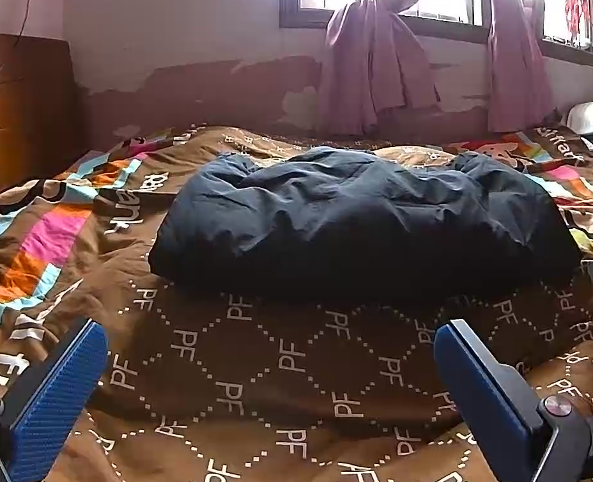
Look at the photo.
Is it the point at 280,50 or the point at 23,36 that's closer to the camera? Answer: The point at 23,36.
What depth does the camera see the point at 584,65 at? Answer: 138.6 cm.
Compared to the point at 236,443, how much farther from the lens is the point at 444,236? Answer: 11.3 cm.
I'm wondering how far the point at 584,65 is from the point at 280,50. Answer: 147.3 cm.
